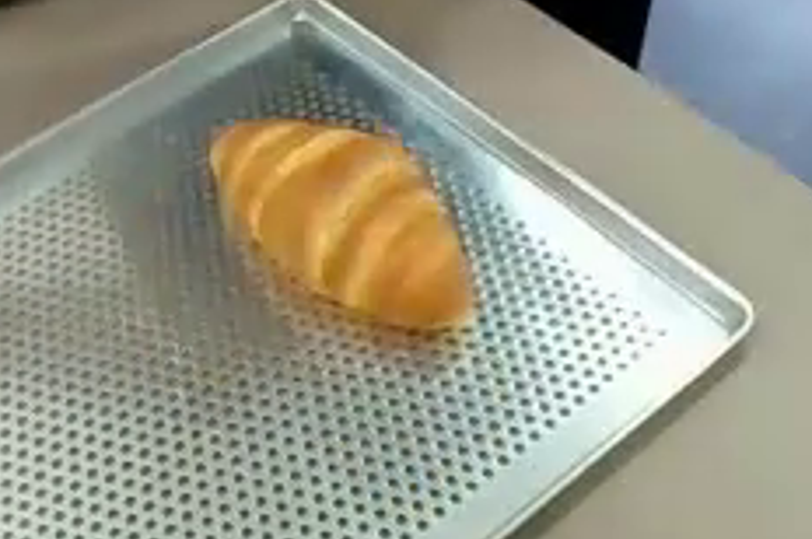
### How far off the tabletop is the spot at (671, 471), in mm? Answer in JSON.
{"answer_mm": 0}

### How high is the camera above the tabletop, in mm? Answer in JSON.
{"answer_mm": 406}

